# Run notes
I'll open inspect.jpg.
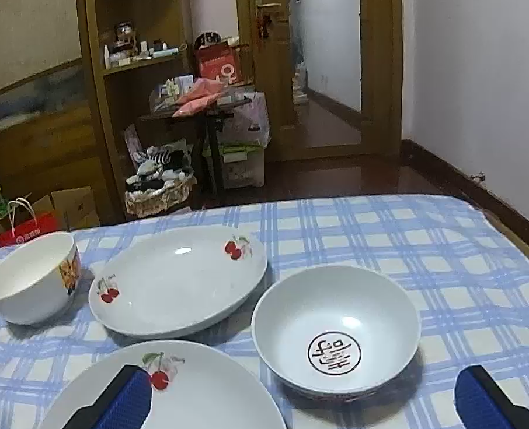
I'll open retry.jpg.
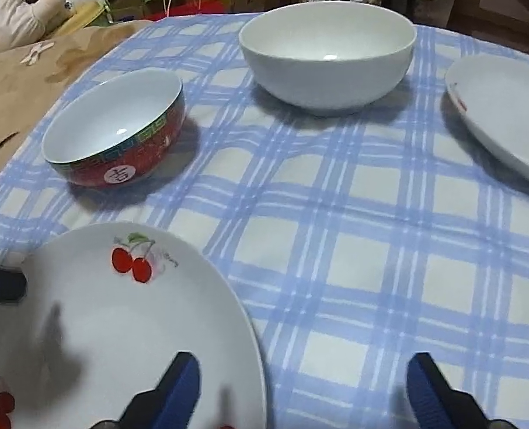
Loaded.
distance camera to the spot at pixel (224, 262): 19 centimetres
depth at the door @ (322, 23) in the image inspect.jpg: 182 centimetres
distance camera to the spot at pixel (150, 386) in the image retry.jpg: 16 centimetres
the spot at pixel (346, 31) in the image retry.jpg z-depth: 29 centimetres
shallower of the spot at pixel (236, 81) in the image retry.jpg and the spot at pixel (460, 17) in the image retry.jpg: the spot at pixel (236, 81) in the image retry.jpg
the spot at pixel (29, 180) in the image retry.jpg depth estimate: 27 centimetres
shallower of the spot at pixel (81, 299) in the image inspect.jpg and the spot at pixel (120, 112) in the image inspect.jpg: the spot at pixel (81, 299) in the image inspect.jpg
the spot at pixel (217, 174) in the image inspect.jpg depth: 145 centimetres
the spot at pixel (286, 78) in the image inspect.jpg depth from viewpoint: 191 centimetres
